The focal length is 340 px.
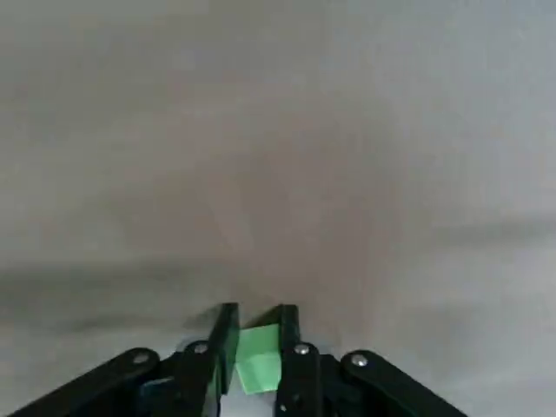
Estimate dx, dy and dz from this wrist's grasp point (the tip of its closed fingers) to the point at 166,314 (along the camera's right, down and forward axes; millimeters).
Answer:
(-46, -2, 6)

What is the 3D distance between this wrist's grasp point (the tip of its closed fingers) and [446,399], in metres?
0.10

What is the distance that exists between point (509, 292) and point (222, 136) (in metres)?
0.14

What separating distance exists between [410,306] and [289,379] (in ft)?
0.27

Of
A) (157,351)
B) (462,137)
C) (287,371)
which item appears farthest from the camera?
(157,351)

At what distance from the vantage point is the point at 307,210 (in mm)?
140

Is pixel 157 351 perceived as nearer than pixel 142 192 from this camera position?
No

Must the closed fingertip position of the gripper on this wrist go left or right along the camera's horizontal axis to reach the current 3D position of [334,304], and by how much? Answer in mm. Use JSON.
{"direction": "right", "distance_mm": 33}

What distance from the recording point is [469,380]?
15.5 cm

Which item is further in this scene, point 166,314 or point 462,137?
point 166,314

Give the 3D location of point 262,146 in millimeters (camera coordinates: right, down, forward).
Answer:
(-7, -27, 135)

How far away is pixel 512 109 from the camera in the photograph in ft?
0.40

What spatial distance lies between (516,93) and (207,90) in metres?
0.11

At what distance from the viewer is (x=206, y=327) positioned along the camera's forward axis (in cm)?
16.1

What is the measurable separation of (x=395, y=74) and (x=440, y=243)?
0.228 feet

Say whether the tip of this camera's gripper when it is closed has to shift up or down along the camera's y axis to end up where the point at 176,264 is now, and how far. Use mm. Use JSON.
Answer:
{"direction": "up", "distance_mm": 27}

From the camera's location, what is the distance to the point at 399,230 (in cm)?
13.8

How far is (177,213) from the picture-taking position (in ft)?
0.48

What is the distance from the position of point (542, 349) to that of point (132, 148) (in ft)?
0.65

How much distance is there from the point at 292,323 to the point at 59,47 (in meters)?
0.14

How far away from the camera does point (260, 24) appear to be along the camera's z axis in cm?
12.3

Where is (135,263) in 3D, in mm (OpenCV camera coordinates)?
(-67, 23, 156)

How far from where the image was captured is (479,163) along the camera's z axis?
5.01 inches

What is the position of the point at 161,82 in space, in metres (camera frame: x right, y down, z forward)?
(-0.047, -0.051, 0.132)

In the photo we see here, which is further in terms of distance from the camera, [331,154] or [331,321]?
[331,321]

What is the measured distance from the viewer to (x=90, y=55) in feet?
0.43

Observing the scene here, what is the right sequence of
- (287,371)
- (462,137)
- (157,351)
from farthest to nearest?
(157,351) > (462,137) > (287,371)
